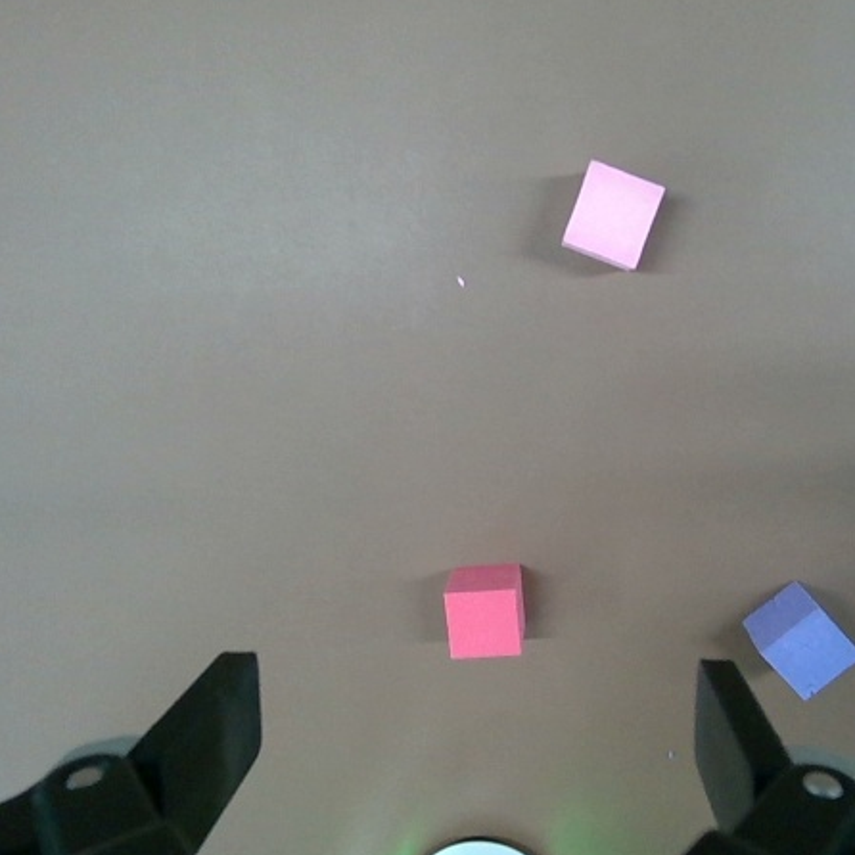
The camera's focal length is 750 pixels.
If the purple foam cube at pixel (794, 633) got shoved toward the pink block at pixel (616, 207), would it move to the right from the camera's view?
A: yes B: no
B
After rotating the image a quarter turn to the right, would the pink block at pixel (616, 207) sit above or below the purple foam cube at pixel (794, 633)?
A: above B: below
A
